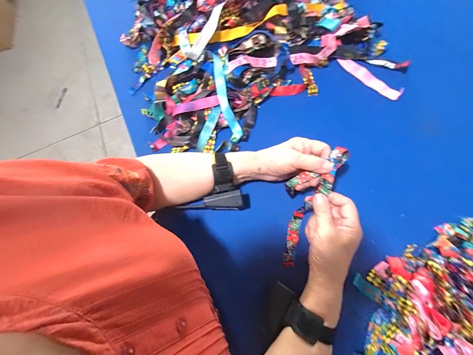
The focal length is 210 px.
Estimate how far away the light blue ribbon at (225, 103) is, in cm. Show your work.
Edge pixels: (213, 53), (237, 142)
Physical size ~ 19.1 cm
Size in pixels = sqrt((237 - 213)**2 + (142 - 53)**2) = 92 px
Depth = focal length * physical size / size in pixels = 210 * 19.1 / 92 = 43.6 cm
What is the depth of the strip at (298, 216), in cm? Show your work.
Edge pixels: (343, 147), (282, 263)
Physical size ~ 23.2 cm
Size in pixels = sqrt((343 - 282)**2 + (263 - 147)**2) = 131 px
Depth = focal length * physical size / size in pixels = 210 * 23.2 / 131 = 37.2 cm
